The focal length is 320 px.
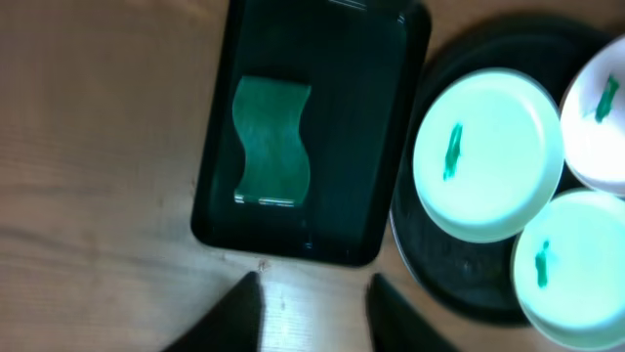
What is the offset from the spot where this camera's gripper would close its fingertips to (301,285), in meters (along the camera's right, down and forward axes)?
(-0.015, 0.089, 0.263)

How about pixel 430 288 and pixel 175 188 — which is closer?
pixel 175 188

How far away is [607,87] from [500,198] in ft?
0.569

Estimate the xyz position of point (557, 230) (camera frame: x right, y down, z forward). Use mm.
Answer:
(296, 66, 386)

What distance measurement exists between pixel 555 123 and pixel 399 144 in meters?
0.190

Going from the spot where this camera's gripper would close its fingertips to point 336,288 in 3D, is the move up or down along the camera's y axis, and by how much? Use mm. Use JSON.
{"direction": "down", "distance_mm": 96}

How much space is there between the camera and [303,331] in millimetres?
366

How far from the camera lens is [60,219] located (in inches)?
12.14

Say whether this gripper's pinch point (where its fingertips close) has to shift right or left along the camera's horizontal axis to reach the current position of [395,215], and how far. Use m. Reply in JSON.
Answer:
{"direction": "right", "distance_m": 0.090}

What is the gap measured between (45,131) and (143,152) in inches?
3.46

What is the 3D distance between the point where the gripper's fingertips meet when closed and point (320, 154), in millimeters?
250

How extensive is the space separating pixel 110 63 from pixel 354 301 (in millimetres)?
357

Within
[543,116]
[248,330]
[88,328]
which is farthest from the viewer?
[543,116]

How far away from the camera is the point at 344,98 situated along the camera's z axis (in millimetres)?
336

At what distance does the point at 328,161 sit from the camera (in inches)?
13.43

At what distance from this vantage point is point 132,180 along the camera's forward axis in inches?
12.39

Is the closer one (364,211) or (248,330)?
(248,330)

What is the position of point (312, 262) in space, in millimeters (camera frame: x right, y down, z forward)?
(-4, 97, 356)

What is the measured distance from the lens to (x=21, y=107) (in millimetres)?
291

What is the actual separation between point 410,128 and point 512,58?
0.532ft

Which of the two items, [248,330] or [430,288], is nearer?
[248,330]

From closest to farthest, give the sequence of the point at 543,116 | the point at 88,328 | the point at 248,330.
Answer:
the point at 248,330
the point at 88,328
the point at 543,116

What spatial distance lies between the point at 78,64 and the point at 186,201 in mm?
162

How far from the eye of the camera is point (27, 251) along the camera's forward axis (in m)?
0.307

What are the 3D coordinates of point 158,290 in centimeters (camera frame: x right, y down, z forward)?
(-16.6, 12.1, 33.3)

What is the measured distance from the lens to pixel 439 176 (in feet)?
1.180

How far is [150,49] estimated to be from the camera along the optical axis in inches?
11.92
